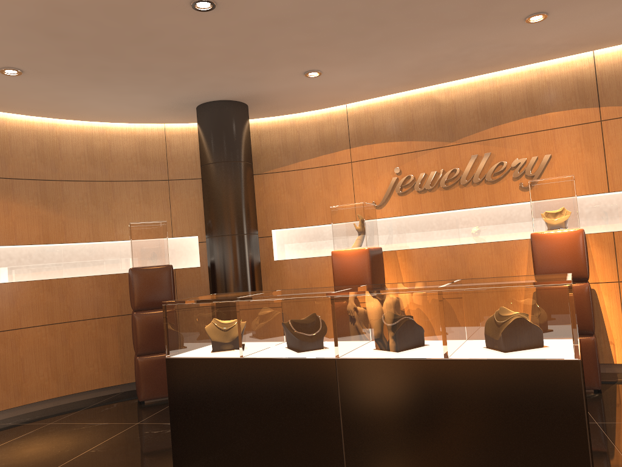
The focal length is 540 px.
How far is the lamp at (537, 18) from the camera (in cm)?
457.7
